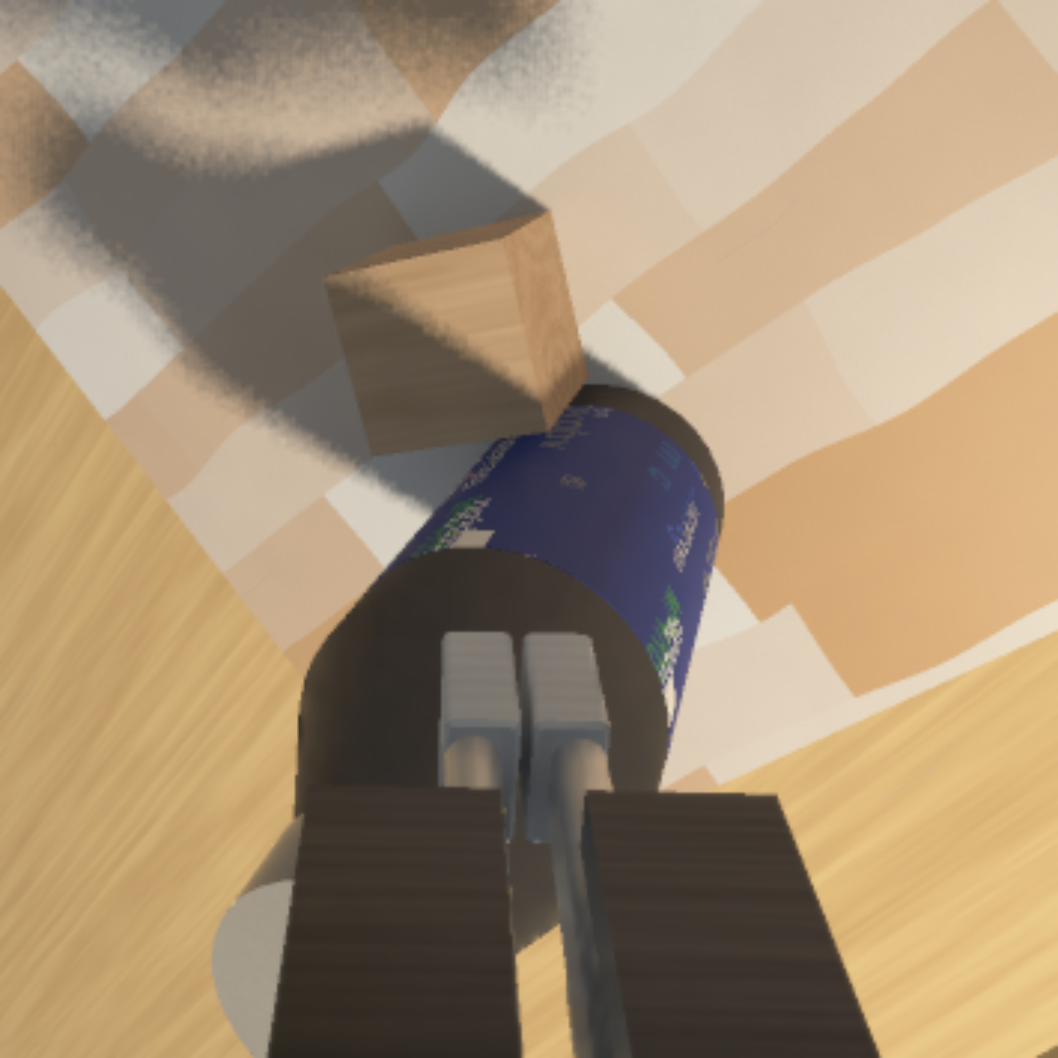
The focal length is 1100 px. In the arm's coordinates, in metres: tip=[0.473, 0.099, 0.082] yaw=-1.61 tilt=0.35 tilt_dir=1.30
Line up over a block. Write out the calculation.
Block: pixel (460, 335)
Spot straight below the gripper: (675, 368)
Gap right in the image ~ -0.035 m
Gap up in the image ~ 0.012 m
Image right, in the arm's axes = (cos(yaw), sin(yaw)) = (cos(-1.61), sin(-1.61)) = (-0.039, -0.999)
Image up, in the arm's axes = (-sin(yaw), cos(yaw)) = (0.999, -0.039)
Move = gap right * image right + gap up * image up = -0.035 * (-0.039, -0.999) + 0.012 * (0.999, -0.039) = (0.013, 0.034) m
New position = tip + move = (0.473, 0.099) + (0.013, 0.034) = (0.486, 0.133) m
Distance to move = sqrt(0.013**2 + 0.034**2) = 0.036 m
Lined up before the move (within 0.02 m)? 0.036 >= 0.02, so no
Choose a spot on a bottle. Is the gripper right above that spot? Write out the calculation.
Bottle: pixel (517, 564)
Spot straight below the gripper: (675, 368)
Gap right in the image ~ -0.010 m
Gap up in the image ~ -0.005 m
Image right, in the arm's axes = (cos(yaw), sin(yaw)) = (cos(-1.61), sin(-1.61)) = (-0.039, -0.999)
Image up, in the arm's axes = (-sin(yaw), cos(yaw)) = (0.999, -0.039)
Move = gap right * image right + gap up * image up = -0.010 * (-0.039, -0.999) + (-0.005) * (0.999, -0.039) = (-0.005, 0.010) m
New position = tip + move = (0.473, 0.099) + (-0.005, 0.010) = (0.468, 0.109) m
Distance to move = sqrt((-0.005)**2 + 0.010**2) = 0.011 m
Lined up (within 0.02 m)? 0.011 < 0.02, so yes
